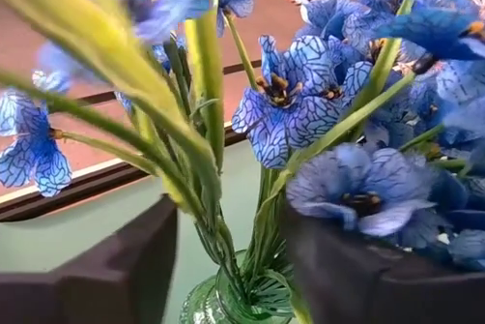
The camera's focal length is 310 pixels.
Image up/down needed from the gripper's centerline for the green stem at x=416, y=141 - Up.
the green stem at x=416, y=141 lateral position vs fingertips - Right by 0.052 metres.
